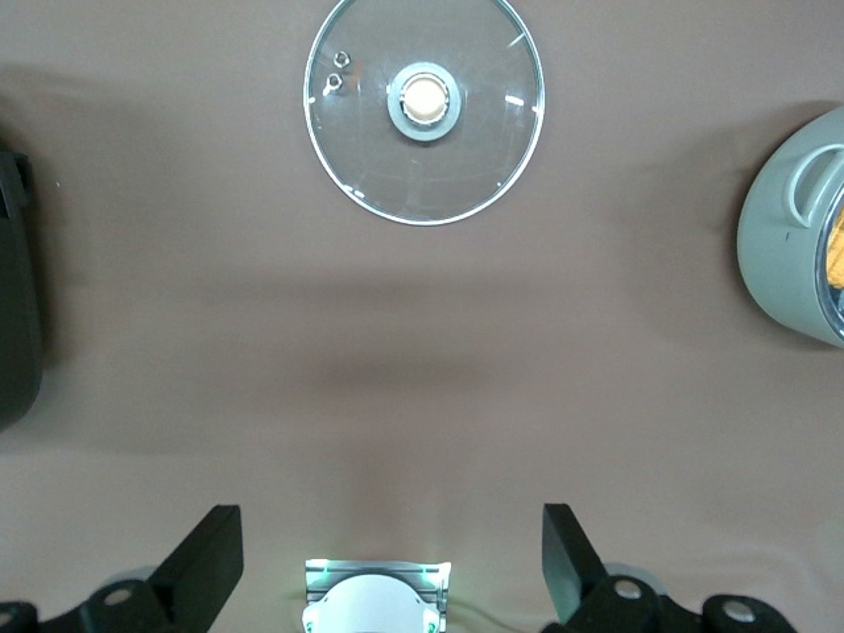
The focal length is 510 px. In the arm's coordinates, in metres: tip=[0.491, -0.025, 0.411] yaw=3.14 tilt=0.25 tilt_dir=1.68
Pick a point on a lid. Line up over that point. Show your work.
Lid: pixel (426, 91)
Going straight down, the gripper lands at: (404, 254)
Error right in the picture ≈ 0.027 m
Error up in the picture ≈ 0.160 m
Picture right, in the arm's axes = (cos(yaw), sin(yaw)) = (cos(3.14), sin(3.14)) = (-1.000, 0.002)
Picture up, in the arm's axes = (-sin(yaw), cos(yaw)) = (-0.002, -1.000)
Move = error right × picture right + error up × picture up = 0.027 × (-1.000, 0.002) + 0.160 × (-0.002, -1.000) = (-0.027, -0.160) m
New position = tip + move = (0.491, -0.025) + (-0.027, -0.160) = (0.464, -0.185) m
Distance to move = √((-0.027)² + (-0.160)²) = 0.162 m
Lined up before the move (within 0.02 m)? 0.162 ≥ 0.02, so no
